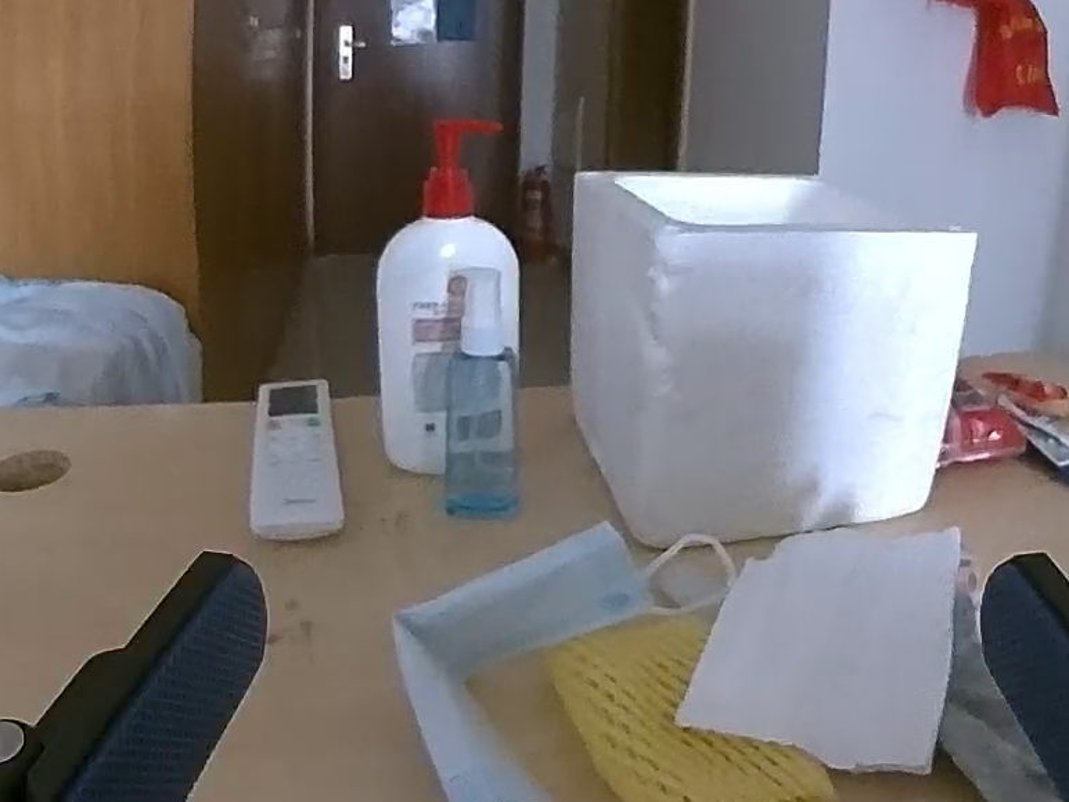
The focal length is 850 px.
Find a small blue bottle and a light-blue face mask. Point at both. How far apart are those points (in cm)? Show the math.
Small blue bottle: pixel (479, 374), depth ≈ 42.4 cm
Light-blue face mask: pixel (580, 587), depth ≈ 30.3 cm
Offset across the image ≈ 8.9 cm
Depth offset = 42.4 − 30.3 = 12.1 cm
Total distance = √(offset across the image² + depth offset²) = √(8.9² + 12.1²) = 15.0 cm
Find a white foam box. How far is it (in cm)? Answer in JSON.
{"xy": [765, 342], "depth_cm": 39.0}
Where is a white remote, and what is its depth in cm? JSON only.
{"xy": [295, 499], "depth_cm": 40.4}
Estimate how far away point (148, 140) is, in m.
1.461
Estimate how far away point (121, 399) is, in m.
1.223
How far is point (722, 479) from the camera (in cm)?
40.7
